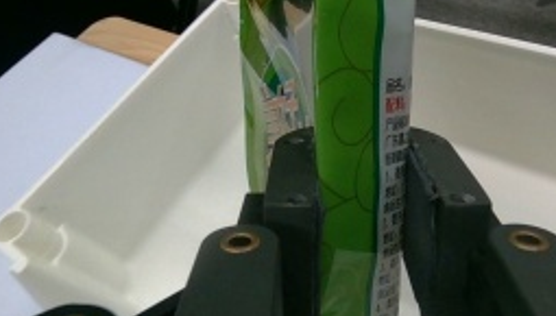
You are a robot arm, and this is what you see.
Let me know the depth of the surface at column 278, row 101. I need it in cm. 13.4
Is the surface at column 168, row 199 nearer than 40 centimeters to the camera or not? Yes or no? yes
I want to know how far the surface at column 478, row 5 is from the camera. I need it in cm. 138.9
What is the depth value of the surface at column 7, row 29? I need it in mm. 1047
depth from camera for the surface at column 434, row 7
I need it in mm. 1442
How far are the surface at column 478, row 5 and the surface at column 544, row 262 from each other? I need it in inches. 60.1
